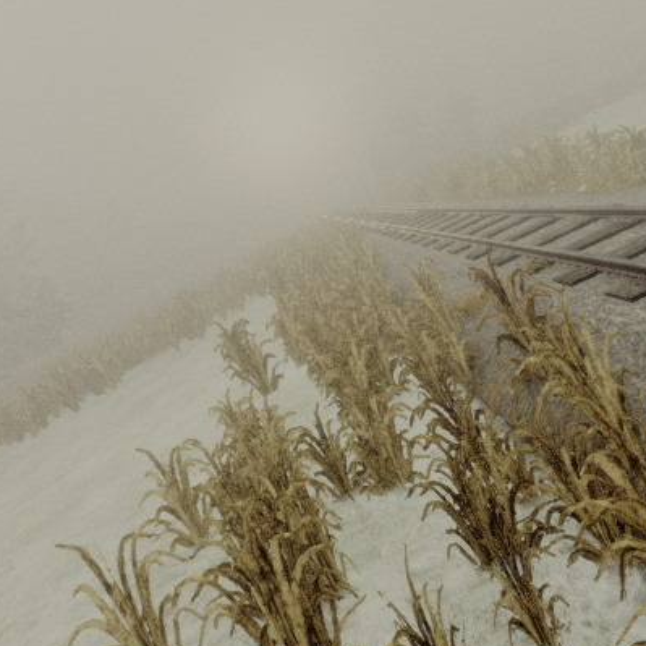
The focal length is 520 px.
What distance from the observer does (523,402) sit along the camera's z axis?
20.8ft

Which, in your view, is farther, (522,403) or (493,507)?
(522,403)

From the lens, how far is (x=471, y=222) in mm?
14620

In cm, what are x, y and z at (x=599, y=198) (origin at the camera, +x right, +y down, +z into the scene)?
(608, -283, 1183)

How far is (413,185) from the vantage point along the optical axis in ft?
92.4

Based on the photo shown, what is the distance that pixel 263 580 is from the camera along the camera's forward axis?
3.91 meters

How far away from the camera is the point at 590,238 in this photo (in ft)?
29.1

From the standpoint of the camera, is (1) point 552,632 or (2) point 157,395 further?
(2) point 157,395

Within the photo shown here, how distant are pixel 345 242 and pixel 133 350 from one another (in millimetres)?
11177

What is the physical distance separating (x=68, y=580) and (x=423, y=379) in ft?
20.4

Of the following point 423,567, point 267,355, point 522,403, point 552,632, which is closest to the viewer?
point 552,632

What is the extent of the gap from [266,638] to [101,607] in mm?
1562

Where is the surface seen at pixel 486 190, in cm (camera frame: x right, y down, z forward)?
(599, -500, 1932)

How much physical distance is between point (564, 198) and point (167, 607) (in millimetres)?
12333

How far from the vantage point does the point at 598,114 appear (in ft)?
113

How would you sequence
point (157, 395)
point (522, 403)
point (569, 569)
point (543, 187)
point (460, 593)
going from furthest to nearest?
1. point (157, 395)
2. point (543, 187)
3. point (522, 403)
4. point (460, 593)
5. point (569, 569)

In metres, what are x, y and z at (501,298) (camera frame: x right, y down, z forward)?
(1.92, -0.30, 5.87)

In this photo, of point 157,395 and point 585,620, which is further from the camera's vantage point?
point 157,395

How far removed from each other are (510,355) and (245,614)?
4507mm

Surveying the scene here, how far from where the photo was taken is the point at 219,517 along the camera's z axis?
8083 mm
